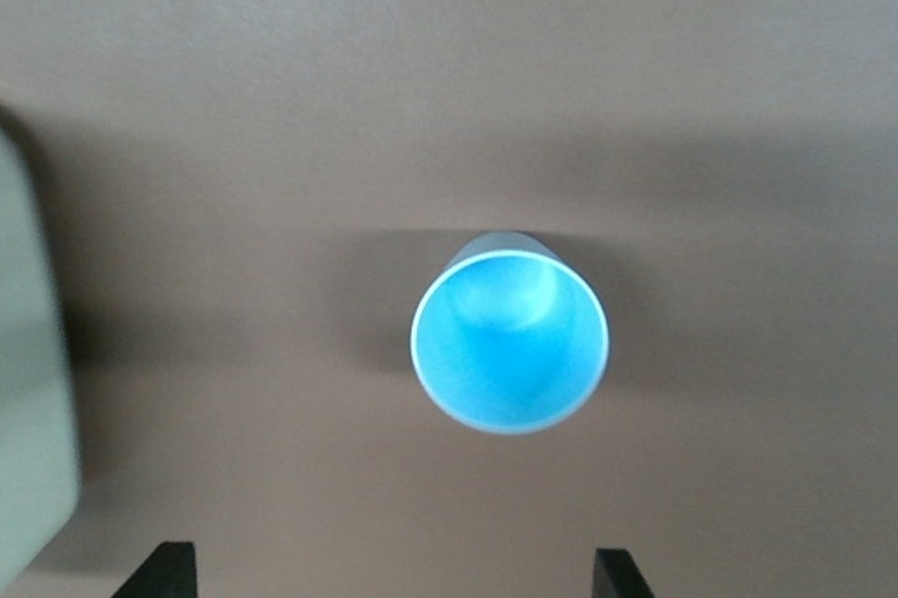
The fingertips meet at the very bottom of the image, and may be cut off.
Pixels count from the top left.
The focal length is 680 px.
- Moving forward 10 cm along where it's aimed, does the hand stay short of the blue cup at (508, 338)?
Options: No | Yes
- Yes
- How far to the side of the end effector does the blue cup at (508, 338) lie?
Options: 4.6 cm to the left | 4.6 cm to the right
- 4.6 cm to the right
